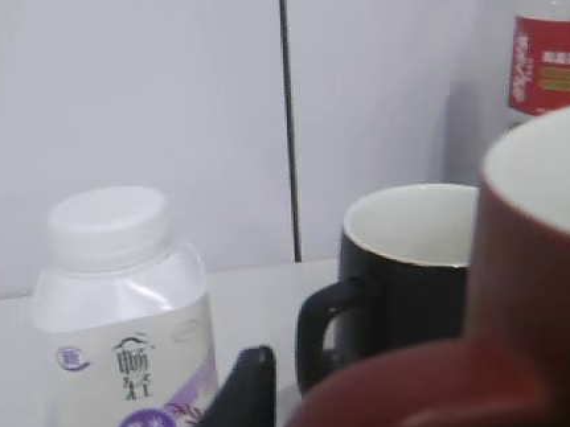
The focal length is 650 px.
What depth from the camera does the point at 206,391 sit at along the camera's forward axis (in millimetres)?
225

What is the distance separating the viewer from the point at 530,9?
307 millimetres

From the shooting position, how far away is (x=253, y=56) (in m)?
0.376

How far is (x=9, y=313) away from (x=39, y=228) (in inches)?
2.11

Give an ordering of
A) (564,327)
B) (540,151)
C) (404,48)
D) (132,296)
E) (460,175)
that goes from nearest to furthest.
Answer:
(564,327), (540,151), (132,296), (404,48), (460,175)

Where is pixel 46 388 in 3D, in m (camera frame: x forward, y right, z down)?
(0.321, -0.118, 0.086)

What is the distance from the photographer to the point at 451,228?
302 mm

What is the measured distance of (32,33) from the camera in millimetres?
355

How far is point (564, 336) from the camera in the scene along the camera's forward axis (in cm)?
6.9

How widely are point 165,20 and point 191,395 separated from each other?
223 mm

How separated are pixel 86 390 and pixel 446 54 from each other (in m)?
0.288

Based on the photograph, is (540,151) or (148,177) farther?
(148,177)

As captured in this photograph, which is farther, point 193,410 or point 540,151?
point 193,410

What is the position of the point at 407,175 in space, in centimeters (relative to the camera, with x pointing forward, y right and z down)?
(42.0, 7.9, -2.5)

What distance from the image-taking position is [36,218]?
15.50 inches

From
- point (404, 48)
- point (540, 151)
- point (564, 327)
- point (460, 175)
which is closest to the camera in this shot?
point (564, 327)

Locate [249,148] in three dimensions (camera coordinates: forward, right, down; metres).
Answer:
(0.397, -0.022, -0.040)

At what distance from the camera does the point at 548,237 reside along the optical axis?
0.234 ft

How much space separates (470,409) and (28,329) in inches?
13.71

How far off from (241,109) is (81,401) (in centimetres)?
21.9

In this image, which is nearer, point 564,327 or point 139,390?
point 564,327

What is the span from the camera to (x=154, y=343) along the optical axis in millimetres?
209

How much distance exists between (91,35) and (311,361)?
8.81 inches
